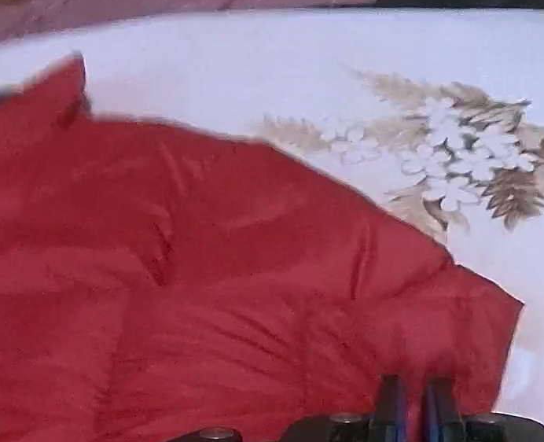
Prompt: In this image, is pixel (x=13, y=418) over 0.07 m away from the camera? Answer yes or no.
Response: Yes

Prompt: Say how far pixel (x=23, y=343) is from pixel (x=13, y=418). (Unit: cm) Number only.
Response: 2.8

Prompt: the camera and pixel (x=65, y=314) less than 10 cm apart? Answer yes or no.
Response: No

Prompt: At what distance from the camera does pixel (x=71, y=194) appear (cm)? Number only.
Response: 23.6

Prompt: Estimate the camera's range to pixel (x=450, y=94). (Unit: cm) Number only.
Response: 29.8

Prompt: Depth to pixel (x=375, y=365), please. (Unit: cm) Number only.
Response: 13.1

